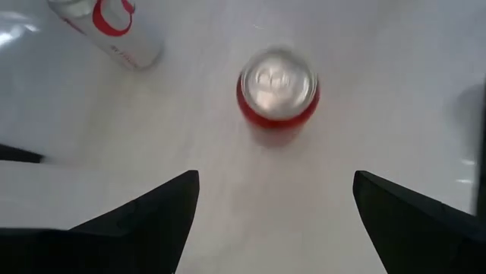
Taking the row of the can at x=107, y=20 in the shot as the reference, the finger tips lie below it.
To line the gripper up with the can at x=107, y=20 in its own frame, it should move 5.5 inches left and 3.2 inches up.
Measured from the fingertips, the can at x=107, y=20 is 8.9 inches away.
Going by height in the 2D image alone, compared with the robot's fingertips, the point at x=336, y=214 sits lower.
